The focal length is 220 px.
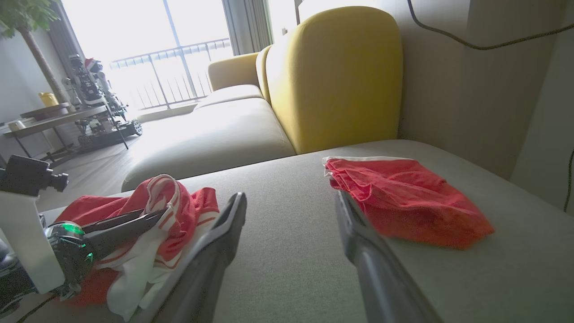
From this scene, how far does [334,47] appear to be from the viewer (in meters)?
0.577

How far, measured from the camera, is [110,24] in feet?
10.541

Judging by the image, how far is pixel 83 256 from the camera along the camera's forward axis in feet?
0.690

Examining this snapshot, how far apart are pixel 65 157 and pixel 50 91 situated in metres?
1.024

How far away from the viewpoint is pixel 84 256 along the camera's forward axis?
0.692ft

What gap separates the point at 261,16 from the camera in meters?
3.428

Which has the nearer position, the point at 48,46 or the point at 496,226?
the point at 496,226

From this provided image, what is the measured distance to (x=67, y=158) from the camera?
243.5 cm

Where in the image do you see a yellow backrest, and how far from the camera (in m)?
(336, 67), 0.595 m

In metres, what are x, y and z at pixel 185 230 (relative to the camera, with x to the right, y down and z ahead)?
(-0.120, 0.083, 0.268)

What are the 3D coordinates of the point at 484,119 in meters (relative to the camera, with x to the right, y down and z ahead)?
(0.459, -0.099, 0.507)

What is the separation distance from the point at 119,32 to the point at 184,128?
3.562 metres

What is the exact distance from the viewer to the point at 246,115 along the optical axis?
1.037 metres

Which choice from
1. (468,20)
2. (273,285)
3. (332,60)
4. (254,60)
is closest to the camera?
(273,285)

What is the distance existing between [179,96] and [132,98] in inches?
29.26

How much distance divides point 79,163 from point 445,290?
10.016ft

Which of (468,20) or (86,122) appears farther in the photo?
(86,122)

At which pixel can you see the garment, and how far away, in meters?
[175,206], 0.267 meters

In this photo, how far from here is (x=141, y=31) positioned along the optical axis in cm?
334.6
